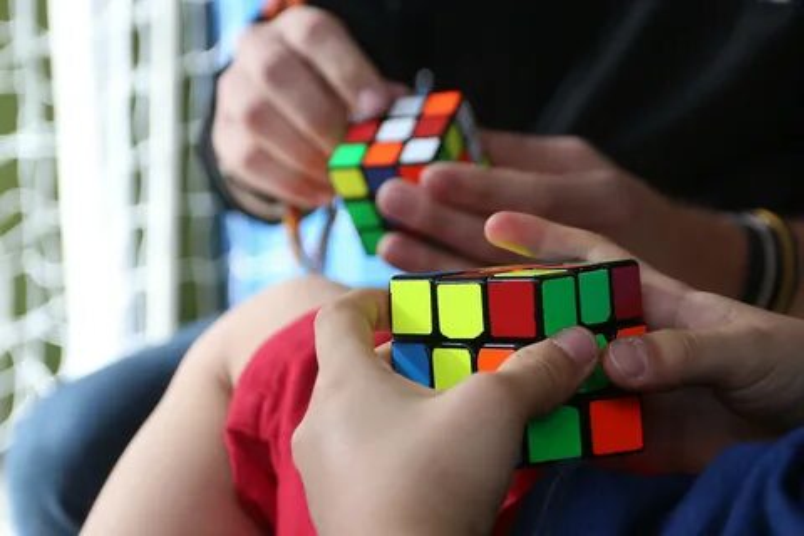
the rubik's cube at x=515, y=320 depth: 46 centimetres
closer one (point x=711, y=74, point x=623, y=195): Point x=623, y=195
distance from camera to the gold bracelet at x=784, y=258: 67 centimetres
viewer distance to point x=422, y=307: 47 centimetres
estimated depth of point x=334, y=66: 69 centimetres
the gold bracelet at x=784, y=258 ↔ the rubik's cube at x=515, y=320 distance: 25 centimetres
